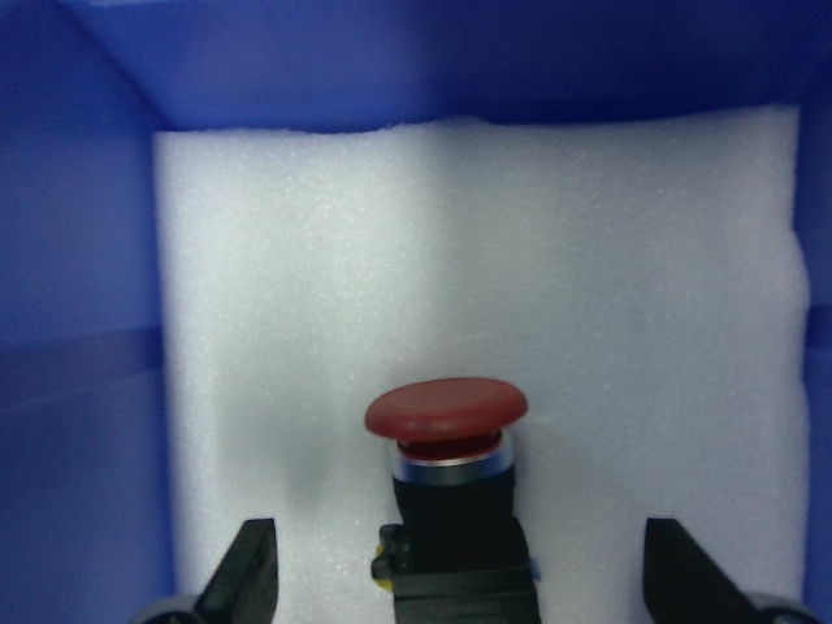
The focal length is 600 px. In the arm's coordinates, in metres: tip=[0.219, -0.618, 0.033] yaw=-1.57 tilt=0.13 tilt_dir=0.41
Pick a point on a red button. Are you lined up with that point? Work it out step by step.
Red button: at (443, 410)
Where the gripper would land: (466, 530)
Error right in the image ≈ -0.005 m
Error up in the image ≈ 0.037 m
Image right, in the arm's axes = (cos(yaw), sin(yaw)) = (cos(-1.57), sin(-1.57)) = (0.001, -1.000)
Image up, in the arm's axes = (-sin(yaw), cos(yaw)) = (1.000, 0.001)
Move = error right · image right + error up · image up = -0.005 · (0.001, -1.000) + 0.037 · (1.000, 0.001) = (0.037, 0.005) m
Goal = tip + move = (0.219, -0.618) + (0.037, 0.005) = (0.256, -0.613) m
Length of the move = √(0.037² + 0.005²) = 0.037 m
Lined up (within 0.02 m)? 0.037 ≥ 0.02, so no
